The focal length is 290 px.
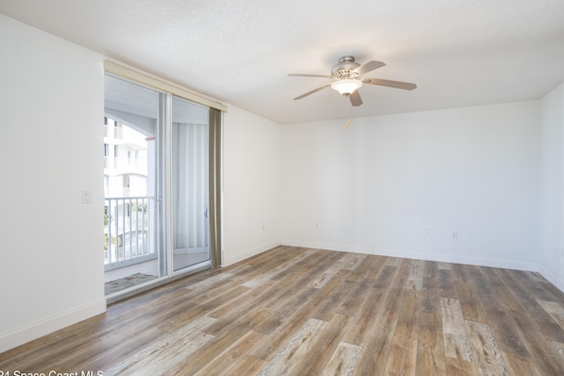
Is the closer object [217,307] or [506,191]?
[217,307]

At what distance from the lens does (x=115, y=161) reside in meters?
3.44

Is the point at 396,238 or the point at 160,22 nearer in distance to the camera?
the point at 160,22

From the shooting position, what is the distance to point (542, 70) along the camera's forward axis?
317cm

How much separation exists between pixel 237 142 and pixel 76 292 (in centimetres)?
303

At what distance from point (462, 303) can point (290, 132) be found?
418 centimetres

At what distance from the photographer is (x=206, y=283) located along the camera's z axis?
3.63m

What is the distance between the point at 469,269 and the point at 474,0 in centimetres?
375

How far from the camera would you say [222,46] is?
2.60 metres

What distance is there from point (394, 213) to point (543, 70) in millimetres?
2740

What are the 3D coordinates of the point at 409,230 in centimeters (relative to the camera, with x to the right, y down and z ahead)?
(220, 74, 503)

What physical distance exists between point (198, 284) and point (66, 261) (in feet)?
4.86

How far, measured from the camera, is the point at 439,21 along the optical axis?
7.19 feet

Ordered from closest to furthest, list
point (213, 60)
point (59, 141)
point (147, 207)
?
1. point (59, 141)
2. point (213, 60)
3. point (147, 207)

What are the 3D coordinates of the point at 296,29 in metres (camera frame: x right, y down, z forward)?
(0.11, -1.25, 2.31)

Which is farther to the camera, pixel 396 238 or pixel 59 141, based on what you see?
pixel 396 238

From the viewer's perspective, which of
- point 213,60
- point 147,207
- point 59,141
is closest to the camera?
point 59,141

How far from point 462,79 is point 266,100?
2497mm

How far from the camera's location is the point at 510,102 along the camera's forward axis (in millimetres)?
4415

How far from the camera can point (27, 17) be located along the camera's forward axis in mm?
2157

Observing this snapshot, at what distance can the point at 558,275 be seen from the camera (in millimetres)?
3574

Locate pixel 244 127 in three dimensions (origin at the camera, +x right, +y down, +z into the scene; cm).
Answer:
(-65, -104, 497)

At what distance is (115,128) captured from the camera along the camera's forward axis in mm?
3522
